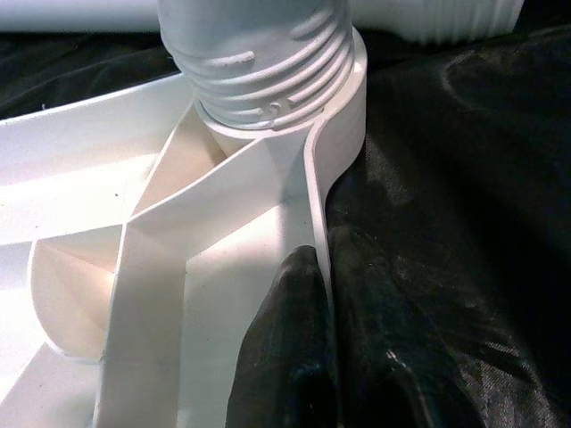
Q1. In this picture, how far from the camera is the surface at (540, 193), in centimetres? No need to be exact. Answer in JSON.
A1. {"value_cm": 12}

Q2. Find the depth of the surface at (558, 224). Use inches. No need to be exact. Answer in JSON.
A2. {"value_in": 4}

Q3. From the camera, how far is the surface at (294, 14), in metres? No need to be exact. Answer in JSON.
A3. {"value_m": 0.09}

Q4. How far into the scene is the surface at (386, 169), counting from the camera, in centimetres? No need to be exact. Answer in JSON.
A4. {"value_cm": 14}

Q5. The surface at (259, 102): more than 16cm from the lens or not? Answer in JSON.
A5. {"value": false}

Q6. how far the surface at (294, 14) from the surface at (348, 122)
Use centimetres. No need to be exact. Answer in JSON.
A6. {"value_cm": 4}

